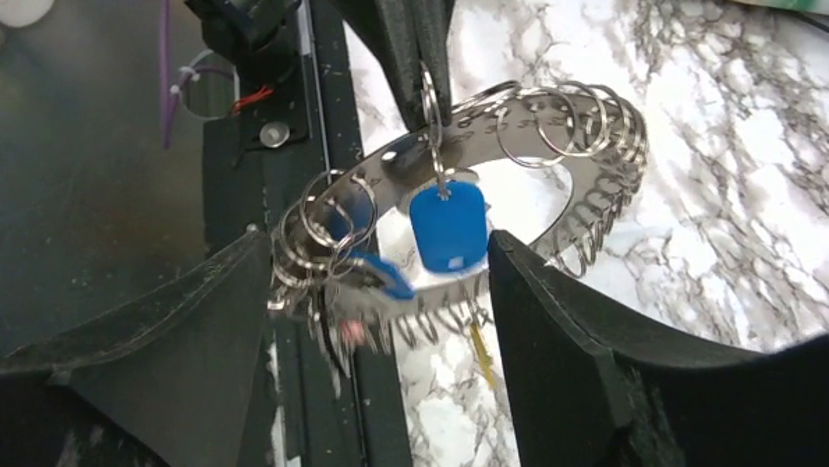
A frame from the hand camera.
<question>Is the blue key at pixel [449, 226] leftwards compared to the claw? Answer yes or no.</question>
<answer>No.</answer>
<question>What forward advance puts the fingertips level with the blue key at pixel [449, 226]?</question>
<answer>6 millimeters.</answer>
